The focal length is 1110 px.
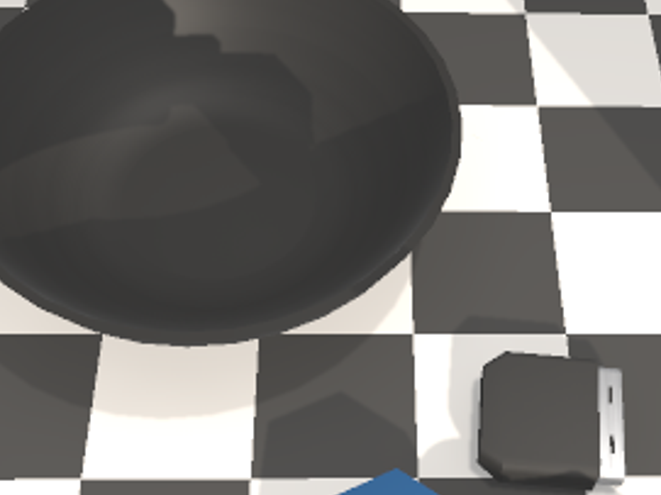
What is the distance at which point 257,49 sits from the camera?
14.86 inches

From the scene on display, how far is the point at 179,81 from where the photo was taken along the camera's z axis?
0.378 metres

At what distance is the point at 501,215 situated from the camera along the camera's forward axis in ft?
1.168

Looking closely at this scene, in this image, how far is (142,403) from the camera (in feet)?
1.046

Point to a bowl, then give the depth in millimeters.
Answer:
(201, 147), 368 millimeters

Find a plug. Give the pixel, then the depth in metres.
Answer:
(552, 423), 0.300 metres

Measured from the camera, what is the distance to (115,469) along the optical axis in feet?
1.009

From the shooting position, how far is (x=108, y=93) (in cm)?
37.0

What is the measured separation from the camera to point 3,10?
0.412 metres

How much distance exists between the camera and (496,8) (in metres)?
0.411
